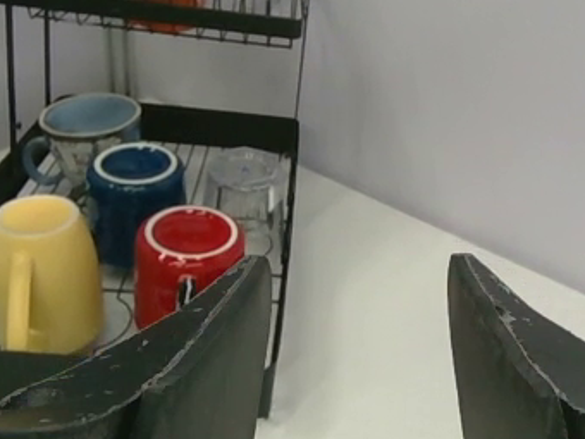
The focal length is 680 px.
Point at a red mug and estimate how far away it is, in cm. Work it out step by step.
Pixel: (186, 245)
Edge pixels: (136, 283), (226, 216)
Span in pixels = sqrt((226 - 136)**2 + (283 - 216)**2) = 112 px
Real span ~ 8.4 cm
Depth = focal length * real span / span in pixels = 680 * 8.4 / 112 = 51.0 cm
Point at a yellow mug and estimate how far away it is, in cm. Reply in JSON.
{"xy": [43, 267], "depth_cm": 46.8}
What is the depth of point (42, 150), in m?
0.684
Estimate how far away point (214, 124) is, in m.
0.817
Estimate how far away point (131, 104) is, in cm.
69.0
